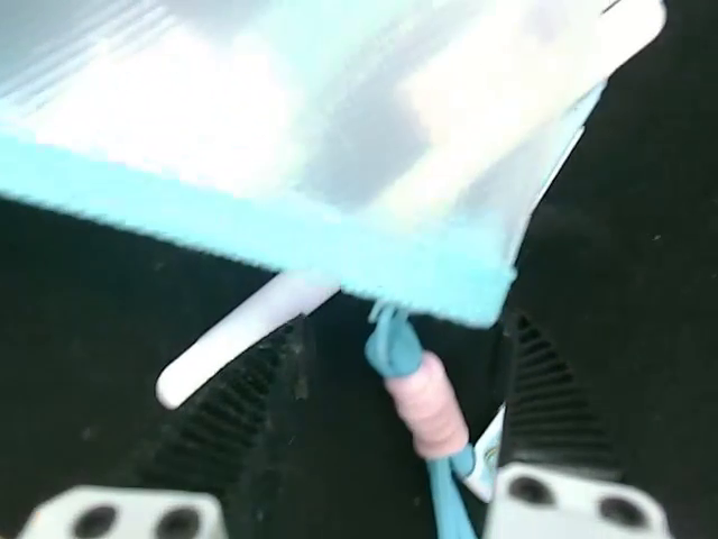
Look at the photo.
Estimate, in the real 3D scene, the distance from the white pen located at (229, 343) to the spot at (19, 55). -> About 0.08m, straight-line.
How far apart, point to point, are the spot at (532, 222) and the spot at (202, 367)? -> About 0.10m.
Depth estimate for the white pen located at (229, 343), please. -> About 0.13m.
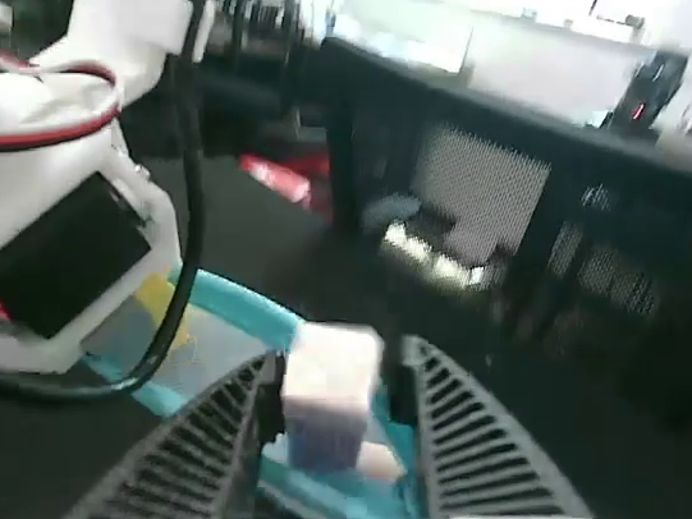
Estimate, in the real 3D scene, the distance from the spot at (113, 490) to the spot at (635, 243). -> About 0.45m, straight-line.
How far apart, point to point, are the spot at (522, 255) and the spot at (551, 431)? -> About 0.18m.
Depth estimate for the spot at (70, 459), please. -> About 0.29m.
